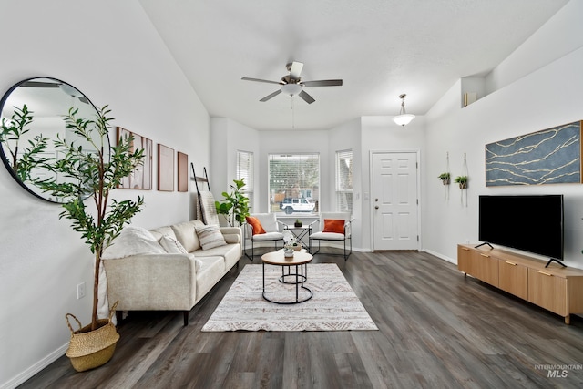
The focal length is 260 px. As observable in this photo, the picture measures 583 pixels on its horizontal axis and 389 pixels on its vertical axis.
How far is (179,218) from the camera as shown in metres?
4.12

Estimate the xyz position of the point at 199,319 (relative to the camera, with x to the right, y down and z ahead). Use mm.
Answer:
(-900, 1227, 2549)

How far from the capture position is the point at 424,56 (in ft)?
12.1

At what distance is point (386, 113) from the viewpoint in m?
5.43

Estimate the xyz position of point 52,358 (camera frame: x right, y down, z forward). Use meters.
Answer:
(-1.74, 1.19, 1.88)

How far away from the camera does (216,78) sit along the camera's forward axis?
4.21 m

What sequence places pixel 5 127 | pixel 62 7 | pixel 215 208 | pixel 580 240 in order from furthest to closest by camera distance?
1. pixel 215 208
2. pixel 580 240
3. pixel 62 7
4. pixel 5 127

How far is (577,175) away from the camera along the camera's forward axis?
263 centimetres

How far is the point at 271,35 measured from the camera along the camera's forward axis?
3168 mm

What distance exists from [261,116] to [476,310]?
15.5ft

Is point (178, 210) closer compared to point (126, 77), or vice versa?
point (126, 77)

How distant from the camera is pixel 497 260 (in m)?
3.12

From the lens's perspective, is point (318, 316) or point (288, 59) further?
point (288, 59)

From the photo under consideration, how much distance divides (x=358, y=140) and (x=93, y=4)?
4644mm

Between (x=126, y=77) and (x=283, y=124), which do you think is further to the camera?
(x=283, y=124)

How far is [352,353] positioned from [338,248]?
3888 mm

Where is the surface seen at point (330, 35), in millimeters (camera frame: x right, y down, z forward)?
(477, -1955, 3197)

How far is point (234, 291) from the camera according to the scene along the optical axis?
10.7ft

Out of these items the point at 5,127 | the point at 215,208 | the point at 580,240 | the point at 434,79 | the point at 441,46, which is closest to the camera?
the point at 5,127

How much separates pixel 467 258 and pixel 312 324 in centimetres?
261

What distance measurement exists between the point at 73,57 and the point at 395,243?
5.67 meters

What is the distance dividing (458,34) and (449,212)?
284cm

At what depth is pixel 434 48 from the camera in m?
3.53
